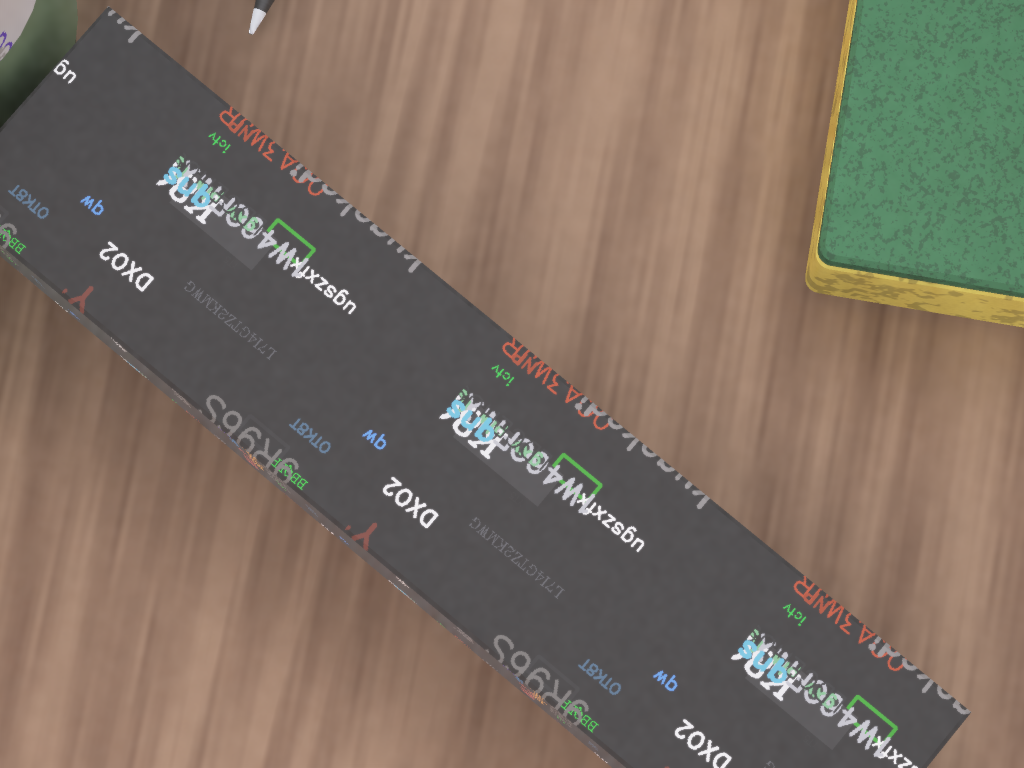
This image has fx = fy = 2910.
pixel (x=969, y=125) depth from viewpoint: 53.3 cm
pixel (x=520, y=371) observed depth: 52.1 cm
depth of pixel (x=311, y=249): 52.5 cm
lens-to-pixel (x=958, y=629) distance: 54.9 cm
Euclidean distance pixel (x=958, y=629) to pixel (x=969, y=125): 9.5 cm
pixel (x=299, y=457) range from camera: 51.9 cm
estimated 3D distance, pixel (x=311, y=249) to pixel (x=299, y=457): 3.8 cm
